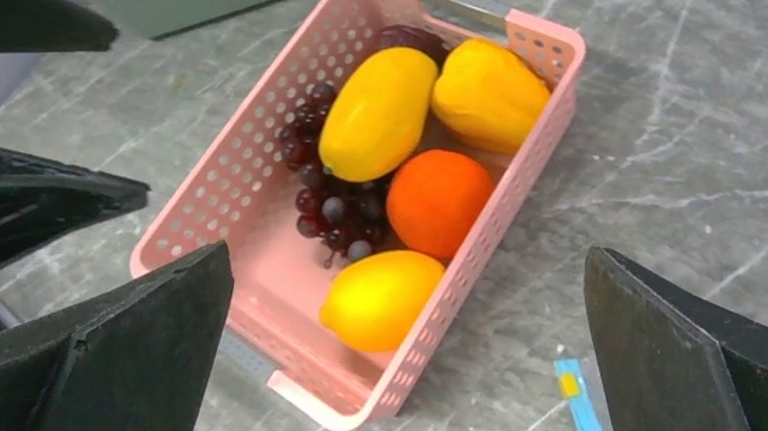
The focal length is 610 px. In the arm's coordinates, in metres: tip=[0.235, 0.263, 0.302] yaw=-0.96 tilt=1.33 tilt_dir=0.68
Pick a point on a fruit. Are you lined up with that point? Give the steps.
Fruit: at (384, 285)
Where the gripper would land if lowered straight down: (538, 397)
Offset right in the picture ≈ -0.087 m
Offset up in the picture ≈ 0.063 m
Picture right, in the arm's axes = (cos(yaw), sin(yaw)) = (cos(-0.96), sin(-0.96)) = (0.574, -0.819)
Picture up, in the arm's axes = (-sin(yaw), cos(yaw)) = (0.819, 0.574)
Move = offset right · picture right + offset up · picture up = -0.087 · (0.574, -0.819) + 0.063 · (0.819, 0.574) = (0.002, 0.107) m
Target = tip + move = (0.235, 0.263) + (0.002, 0.107) = (0.237, 0.370) m
Distance to move = √(0.002² + 0.107²) = 0.107 m
Lined up (within 0.02 m)? 0.107 ≥ 0.02, so no
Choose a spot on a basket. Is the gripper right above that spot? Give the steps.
Basket: at (281, 327)
Where the gripper would land if lowered straight down: (538, 397)
Offset right in the picture ≈ -0.190 m
Offset up in the picture ≈ 0.053 m
Picture right, in the arm's axes = (cos(yaw), sin(yaw)) = (cos(-0.96), sin(-0.96)) = (0.574, -0.819)
Picture up, in the arm's axes = (-sin(yaw), cos(yaw)) = (0.819, 0.574)
Move = offset right · picture right + offset up · picture up = -0.190 · (0.574, -0.819) + 0.053 · (0.819, 0.574) = (-0.066, 0.186) m
Target = tip + move = (0.235, 0.263) + (-0.066, 0.186) = (0.169, 0.449) m
Distance to move = √((-0.066)² + 0.186²) = 0.197 m
Lined up (within 0.02 m)? 0.197 ≥ 0.02, so no
